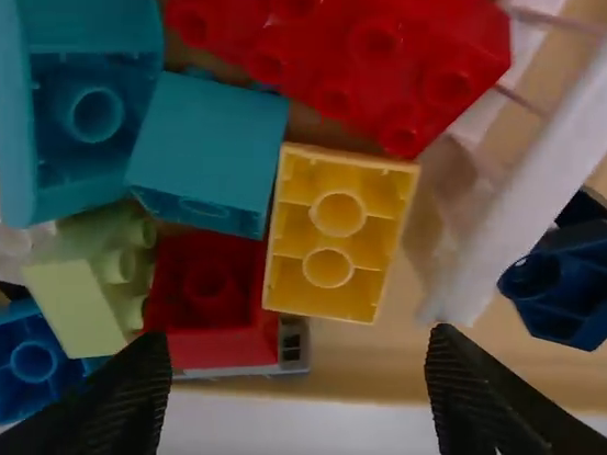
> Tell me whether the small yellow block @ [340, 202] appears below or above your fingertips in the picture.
above
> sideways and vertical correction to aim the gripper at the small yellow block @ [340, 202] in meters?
right 0.010; up 0.025
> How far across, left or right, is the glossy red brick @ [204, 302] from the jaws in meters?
left 0.026
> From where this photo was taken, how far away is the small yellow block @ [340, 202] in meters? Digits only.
0.105
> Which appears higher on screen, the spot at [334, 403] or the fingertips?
the fingertips
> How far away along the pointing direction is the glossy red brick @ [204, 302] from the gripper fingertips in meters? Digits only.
0.021
